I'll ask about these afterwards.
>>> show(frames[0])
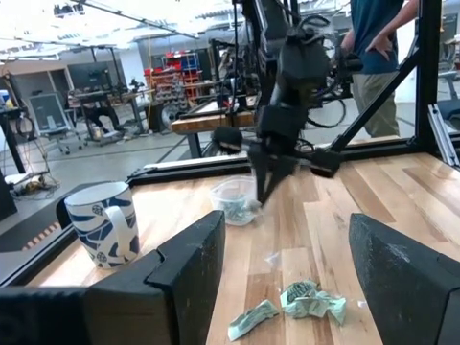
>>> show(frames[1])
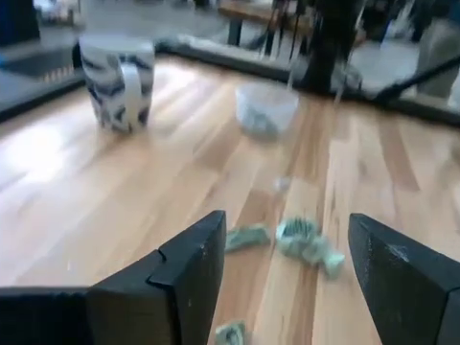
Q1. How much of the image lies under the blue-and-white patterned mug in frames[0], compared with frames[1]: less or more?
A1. less

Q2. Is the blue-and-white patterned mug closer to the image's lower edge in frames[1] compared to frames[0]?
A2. no

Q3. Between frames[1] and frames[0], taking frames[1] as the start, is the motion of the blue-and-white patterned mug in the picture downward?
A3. yes

